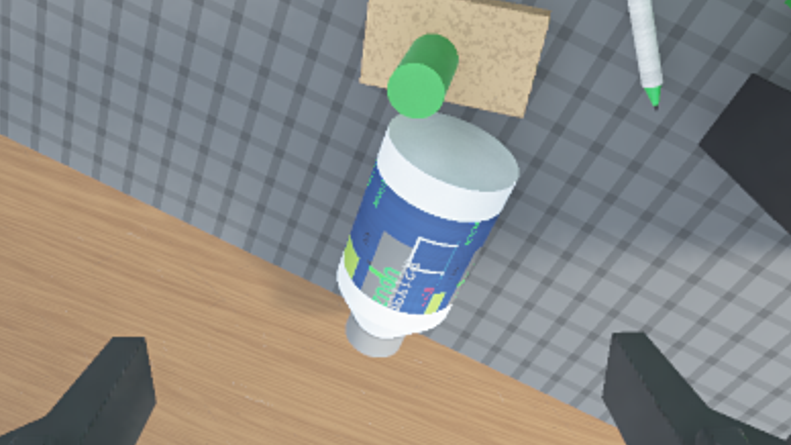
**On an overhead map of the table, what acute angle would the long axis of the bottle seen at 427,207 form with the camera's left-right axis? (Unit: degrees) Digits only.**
72

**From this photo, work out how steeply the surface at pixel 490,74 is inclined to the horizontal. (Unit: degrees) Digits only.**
0

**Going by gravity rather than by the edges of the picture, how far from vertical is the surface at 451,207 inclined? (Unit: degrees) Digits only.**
76

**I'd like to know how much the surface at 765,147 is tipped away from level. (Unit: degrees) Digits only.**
90

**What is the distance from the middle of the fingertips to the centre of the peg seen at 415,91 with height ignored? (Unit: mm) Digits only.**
20

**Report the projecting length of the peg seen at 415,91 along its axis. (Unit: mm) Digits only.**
36

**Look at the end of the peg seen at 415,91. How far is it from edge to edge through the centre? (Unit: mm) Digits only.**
21

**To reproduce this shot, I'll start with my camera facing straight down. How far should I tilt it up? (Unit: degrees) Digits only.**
36

